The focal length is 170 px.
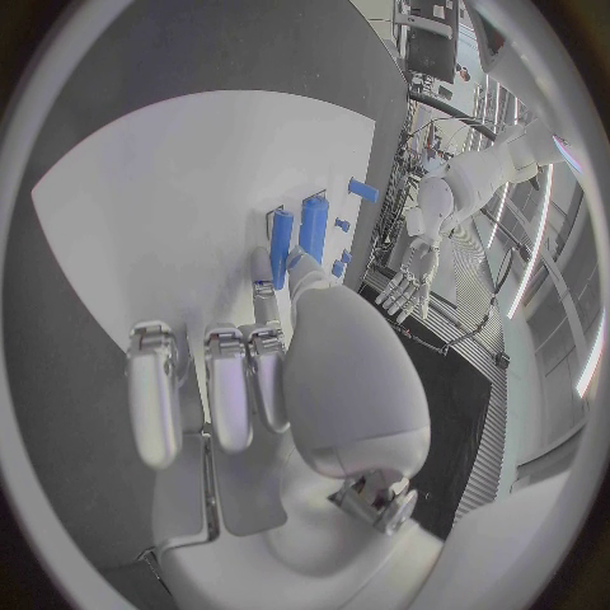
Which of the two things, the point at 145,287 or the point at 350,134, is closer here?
the point at 145,287

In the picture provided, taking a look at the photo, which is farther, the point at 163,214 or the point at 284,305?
the point at 284,305

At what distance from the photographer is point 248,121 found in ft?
0.259

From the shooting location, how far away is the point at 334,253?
0.286 metres

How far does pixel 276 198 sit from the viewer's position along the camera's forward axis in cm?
12.7

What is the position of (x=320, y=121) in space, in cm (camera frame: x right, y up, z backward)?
(2.0, 13.8, -12.6)

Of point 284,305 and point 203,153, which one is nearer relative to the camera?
point 203,153

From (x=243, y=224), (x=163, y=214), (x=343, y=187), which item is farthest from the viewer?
(x=343, y=187)

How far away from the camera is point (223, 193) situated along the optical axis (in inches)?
3.52

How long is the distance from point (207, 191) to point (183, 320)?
0.224ft

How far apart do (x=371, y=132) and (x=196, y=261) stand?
1.055 ft

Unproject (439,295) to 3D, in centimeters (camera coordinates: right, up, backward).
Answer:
(61.9, 3.3, -61.4)

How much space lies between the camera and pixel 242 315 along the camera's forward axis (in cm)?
15.2

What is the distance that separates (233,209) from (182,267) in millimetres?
44

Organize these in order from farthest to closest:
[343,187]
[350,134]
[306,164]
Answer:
[343,187] > [350,134] > [306,164]

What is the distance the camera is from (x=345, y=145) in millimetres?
174

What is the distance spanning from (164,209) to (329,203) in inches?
7.08

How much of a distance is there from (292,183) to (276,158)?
2.8 centimetres

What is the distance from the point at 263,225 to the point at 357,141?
0.628 ft

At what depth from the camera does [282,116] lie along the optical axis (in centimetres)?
9.5

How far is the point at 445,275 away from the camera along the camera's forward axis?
673 millimetres

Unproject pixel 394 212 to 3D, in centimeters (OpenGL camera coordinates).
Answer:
(44.7, 34.7, -69.3)

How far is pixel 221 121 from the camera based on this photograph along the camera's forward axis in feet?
0.220
